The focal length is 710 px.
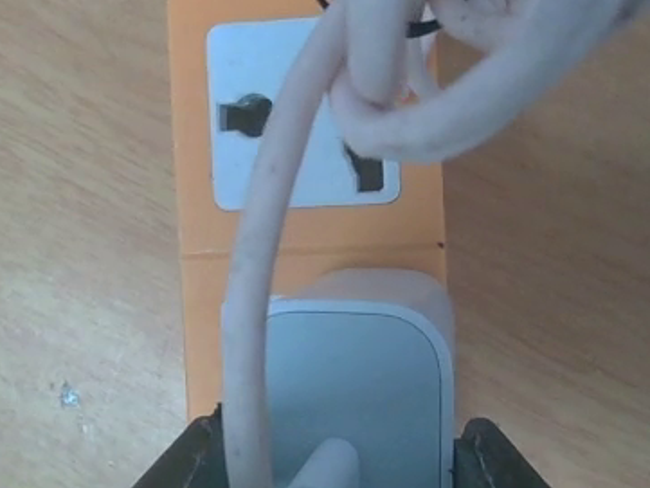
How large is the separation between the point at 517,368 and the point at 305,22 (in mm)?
85

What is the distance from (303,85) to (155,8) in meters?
0.10

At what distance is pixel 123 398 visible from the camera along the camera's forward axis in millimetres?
166

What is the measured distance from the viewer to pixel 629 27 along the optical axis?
0.472 ft

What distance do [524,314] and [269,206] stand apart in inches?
3.65

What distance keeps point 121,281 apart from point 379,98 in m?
0.10

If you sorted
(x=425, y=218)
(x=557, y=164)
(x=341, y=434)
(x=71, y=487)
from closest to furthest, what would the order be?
(x=341, y=434) → (x=425, y=218) → (x=557, y=164) → (x=71, y=487)

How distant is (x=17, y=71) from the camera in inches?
6.45

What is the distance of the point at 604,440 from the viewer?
15.2 cm

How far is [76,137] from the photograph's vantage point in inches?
6.42

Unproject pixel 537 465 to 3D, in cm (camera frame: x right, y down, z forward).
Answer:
(4.6, 4.8, 15.4)

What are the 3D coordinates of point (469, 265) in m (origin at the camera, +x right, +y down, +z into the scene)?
(0.031, 0.005, 0.153)

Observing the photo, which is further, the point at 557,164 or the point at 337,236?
the point at 557,164

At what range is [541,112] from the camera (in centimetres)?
14.9

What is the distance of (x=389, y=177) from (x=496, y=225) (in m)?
0.04

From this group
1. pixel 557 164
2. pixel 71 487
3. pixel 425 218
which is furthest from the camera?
pixel 71 487

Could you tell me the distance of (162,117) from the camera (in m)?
0.16

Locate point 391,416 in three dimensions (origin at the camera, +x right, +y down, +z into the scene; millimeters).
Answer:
(8, 20, 83)

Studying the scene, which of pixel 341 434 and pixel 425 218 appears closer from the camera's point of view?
pixel 341 434

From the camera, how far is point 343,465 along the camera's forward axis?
8.0 centimetres

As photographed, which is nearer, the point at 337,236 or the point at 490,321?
the point at 337,236

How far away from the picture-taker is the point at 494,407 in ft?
0.51

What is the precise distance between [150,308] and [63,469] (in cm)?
4.4
